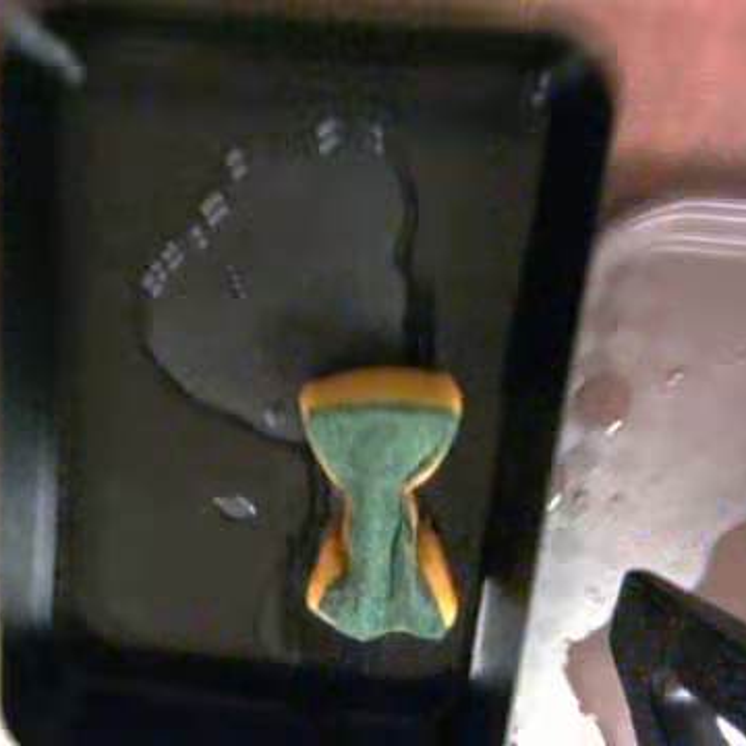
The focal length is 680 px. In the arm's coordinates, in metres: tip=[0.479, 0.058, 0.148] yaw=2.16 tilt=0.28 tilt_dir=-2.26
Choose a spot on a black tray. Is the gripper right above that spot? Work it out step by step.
Black tray: pixel (164, 641)
Where the gripper would land: (319, 401)
Error right in the picture ≈ -0.063 m
Error up in the picture ≈ -0.110 m
Picture right, in the arm's axes = (cos(yaw), sin(yaw)) = (cos(2.16), sin(2.16)) = (-0.556, 0.831)
Picture up, in the arm's axes = (-sin(yaw), cos(yaw)) = (-0.831, -0.556)
Move = error right × picture right + error up × picture up = -0.063 × (-0.556, 0.831) + (-0.110) × (-0.831, -0.556) = (0.126, 0.009) m
New position = tip + move = (0.479, 0.058) + (0.126, 0.009) = (0.605, 0.067) m
Length of the move = √(0.126² + 0.009²) = 0.126 m
Lined up (within 0.02 m)? 0.126 ≥ 0.02, so no
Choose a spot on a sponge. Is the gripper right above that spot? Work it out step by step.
Sponge: pixel (380, 413)
Where the gripper would land: (319, 401)
Error right in the picture ≈ 0.021 m
Error up in the picture ≈ -0.002 m
Picture right, in the arm's axes = (cos(yaw), sin(yaw)) = (cos(2.16), sin(2.16)) = (-0.556, 0.831)
Picture up, in the arm's axes = (-sin(yaw), cos(yaw)) = (-0.831, -0.556)
Move = error right × picture right + error up × picture up = 0.021 × (-0.556, 0.831) + (-0.002) × (-0.831, -0.556) = (-0.010, 0.019) m
New position = tip + move = (0.479, 0.058) + (-0.010, 0.019) = (0.469, 0.077) m
Length of the move = √((-0.010)² + 0.019²) = 0.021 m
Lined up (within 0.02 m)? 0.021 ≥ 0.02, so no
